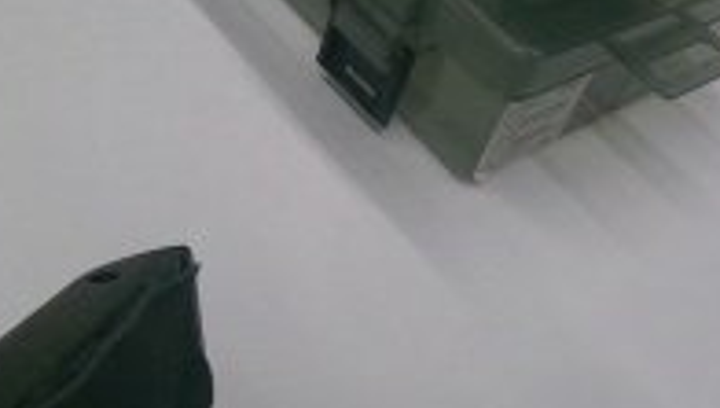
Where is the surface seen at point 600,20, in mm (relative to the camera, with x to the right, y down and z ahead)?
(59, -45, 190)

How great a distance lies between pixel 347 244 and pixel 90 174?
2.26 inches

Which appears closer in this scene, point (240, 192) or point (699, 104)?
point (240, 192)

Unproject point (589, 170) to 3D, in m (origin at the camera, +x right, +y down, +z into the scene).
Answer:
(0.066, -0.010, 0.223)

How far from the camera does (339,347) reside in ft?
0.555

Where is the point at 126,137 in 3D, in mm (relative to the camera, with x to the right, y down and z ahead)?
(-52, -15, 194)

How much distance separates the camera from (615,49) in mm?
193

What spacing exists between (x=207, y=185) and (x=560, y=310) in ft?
0.286

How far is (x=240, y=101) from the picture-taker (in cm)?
21.0

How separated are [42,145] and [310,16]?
0.081m

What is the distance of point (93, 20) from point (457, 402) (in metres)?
0.134

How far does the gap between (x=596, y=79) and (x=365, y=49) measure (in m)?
0.062

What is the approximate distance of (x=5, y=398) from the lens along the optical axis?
65 mm

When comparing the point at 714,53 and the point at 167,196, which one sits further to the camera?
the point at 714,53

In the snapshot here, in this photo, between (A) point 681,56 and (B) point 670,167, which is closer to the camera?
(A) point 681,56

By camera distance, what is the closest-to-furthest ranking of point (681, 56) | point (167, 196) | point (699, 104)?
1. point (167, 196)
2. point (681, 56)
3. point (699, 104)

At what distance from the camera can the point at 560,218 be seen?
208mm

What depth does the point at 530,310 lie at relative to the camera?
0.608 feet

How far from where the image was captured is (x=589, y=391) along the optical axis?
174mm

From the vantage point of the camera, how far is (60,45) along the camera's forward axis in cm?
20.9

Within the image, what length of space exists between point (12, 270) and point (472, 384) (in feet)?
0.308

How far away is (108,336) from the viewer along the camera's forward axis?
76mm

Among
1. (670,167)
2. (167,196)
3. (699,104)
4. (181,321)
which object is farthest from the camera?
(699,104)
